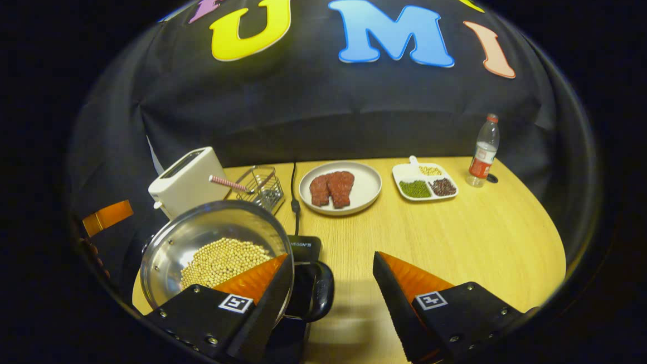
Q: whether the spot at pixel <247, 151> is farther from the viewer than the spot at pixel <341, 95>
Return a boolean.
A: true
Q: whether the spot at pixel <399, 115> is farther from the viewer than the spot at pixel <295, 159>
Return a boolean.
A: false
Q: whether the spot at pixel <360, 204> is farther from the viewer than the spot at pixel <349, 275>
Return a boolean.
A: true
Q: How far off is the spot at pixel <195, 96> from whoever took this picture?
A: ~44 cm
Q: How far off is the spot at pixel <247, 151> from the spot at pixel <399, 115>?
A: ~51 cm
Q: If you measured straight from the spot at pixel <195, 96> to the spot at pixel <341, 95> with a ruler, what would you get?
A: ~52 cm
